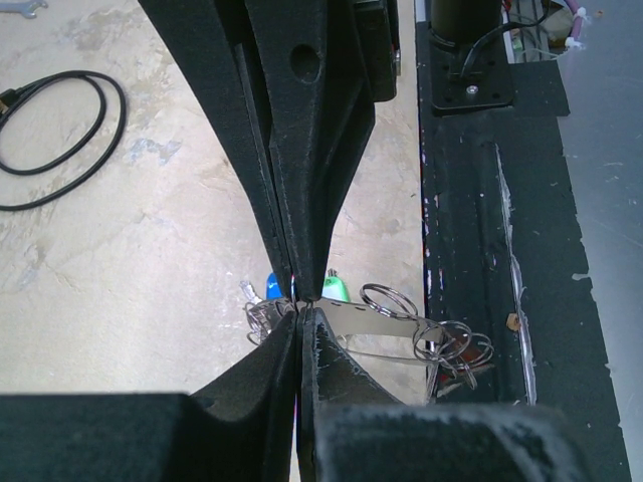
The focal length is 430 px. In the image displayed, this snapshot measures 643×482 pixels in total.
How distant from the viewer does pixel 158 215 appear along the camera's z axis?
0.40 m

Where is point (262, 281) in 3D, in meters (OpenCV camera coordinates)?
(-0.047, 0.033, 0.349)

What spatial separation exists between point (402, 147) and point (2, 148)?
1.455 feet

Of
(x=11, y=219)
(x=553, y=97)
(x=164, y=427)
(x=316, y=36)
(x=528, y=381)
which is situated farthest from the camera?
(x=11, y=219)

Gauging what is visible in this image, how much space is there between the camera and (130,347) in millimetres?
344

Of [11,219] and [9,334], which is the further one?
[11,219]

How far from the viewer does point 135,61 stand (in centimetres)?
51.3

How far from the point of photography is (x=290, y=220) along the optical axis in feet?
0.44

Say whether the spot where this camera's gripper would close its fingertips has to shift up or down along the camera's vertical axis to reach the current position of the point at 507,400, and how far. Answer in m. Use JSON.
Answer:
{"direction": "down", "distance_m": 0.076}

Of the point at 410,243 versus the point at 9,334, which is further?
the point at 9,334

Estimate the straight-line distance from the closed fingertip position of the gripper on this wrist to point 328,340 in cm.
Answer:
3.7

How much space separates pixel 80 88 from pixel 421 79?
1.283ft

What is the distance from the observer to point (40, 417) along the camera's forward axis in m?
0.03

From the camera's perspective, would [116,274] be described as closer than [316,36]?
No

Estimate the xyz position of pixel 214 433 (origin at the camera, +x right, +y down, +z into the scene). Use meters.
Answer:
(-0.010, 0.019, 0.042)

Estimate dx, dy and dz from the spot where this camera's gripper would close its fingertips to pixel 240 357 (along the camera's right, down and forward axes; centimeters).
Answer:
(-5.5, 6.2, 17.5)

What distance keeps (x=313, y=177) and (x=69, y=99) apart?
494 millimetres

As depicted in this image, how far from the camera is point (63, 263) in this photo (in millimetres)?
395

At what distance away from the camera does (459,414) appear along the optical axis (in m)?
0.03

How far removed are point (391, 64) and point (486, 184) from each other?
0.22 meters

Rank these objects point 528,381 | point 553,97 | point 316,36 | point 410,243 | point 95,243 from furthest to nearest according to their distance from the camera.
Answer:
point 95,243
point 553,97
point 410,243
point 528,381
point 316,36

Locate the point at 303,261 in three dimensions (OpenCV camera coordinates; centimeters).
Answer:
(-0.6, 0.7, 14.0)

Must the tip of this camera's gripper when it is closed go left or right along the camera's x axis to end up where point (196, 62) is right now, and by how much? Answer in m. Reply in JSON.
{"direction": "left", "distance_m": 0.027}

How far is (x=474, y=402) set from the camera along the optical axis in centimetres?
27.5

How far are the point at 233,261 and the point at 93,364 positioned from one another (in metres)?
0.14

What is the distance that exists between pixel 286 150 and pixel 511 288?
0.781 feet

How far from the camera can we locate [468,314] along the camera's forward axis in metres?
0.30
